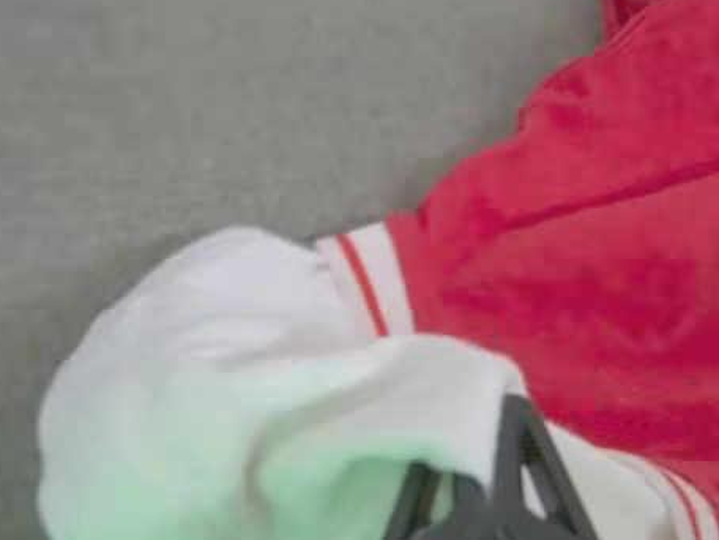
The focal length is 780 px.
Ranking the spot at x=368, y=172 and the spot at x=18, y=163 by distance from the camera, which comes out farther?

the spot at x=368, y=172

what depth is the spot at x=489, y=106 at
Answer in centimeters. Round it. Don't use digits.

twenty-six centimetres

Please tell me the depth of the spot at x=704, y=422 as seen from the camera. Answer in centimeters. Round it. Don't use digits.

twenty-two centimetres

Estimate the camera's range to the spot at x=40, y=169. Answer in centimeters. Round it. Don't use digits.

twenty centimetres

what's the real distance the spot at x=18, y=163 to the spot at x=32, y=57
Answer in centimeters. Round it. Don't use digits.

three centimetres

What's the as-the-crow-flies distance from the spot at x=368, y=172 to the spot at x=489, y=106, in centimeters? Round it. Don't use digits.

six centimetres

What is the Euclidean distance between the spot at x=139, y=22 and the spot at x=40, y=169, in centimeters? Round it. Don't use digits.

six centimetres

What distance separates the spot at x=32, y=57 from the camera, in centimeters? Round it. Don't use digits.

twenty-one centimetres

